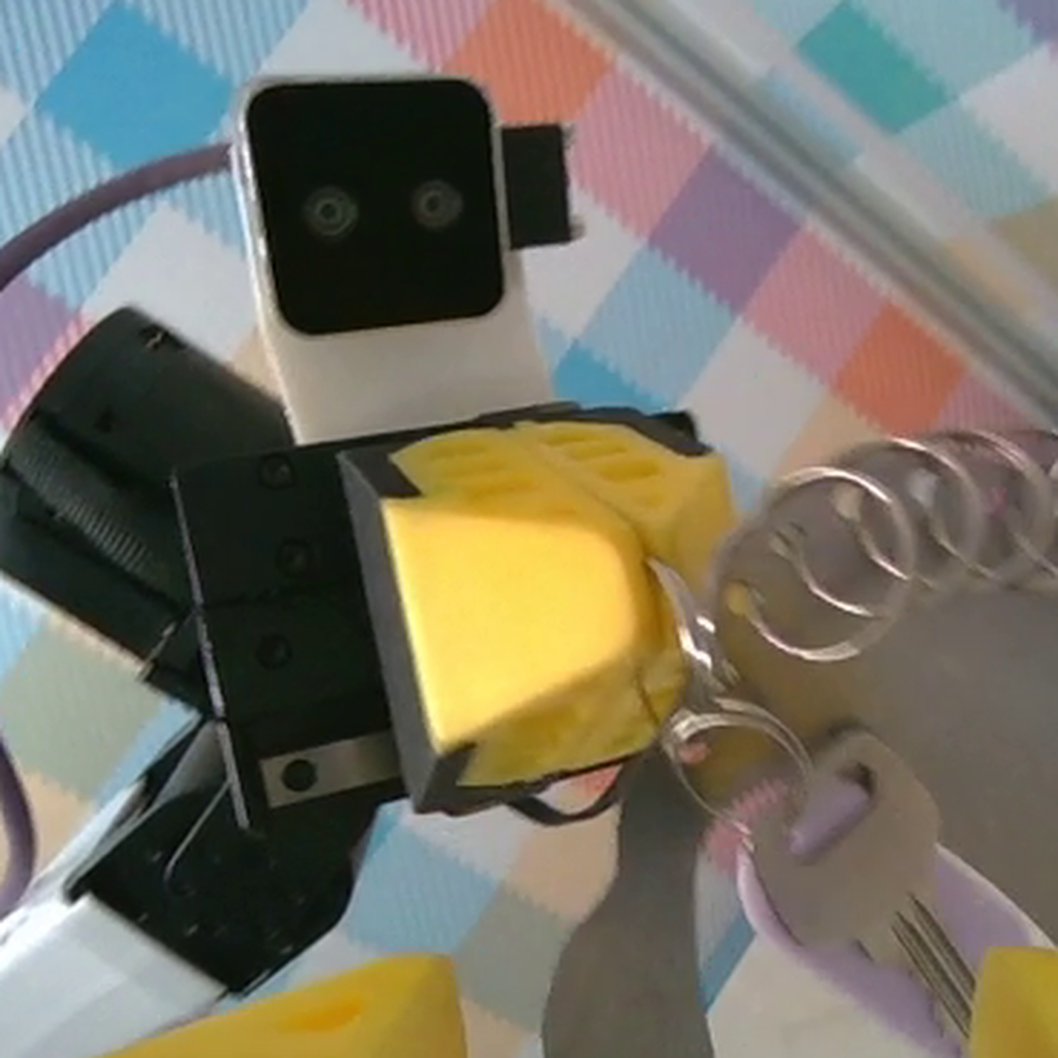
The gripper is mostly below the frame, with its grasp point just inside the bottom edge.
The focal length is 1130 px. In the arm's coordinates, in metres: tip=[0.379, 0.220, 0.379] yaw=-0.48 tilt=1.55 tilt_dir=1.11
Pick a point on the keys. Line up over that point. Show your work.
Keys: at (847, 852)
Spot straight below the gripper: right of the picture
Error right in the picture ≈ -0.001 m
Error up in the picture ≈ 0.036 m
Picture right, in the arm's axes = (cos(yaw), sin(yaw)) = (cos(-0.48), sin(-0.48)) = (0.887, -0.462)
Picture up, in the arm's axes = (-sin(yaw), cos(yaw)) = (0.462, 0.887)
Move = error right * picture right + error up * picture up = -0.001 * (0.887, -0.462) + 0.036 * (0.462, 0.887) = (0.016, 0.032) m
Goal = tip + move = (0.379, 0.220) + (0.016, 0.032) = (0.395, 0.252) m
Distance to move = sqrt(0.016^2 + 0.032^2) = 0.036 m
Lined up before moving (within 0.02 m)? 0.036 >= 0.02, so no
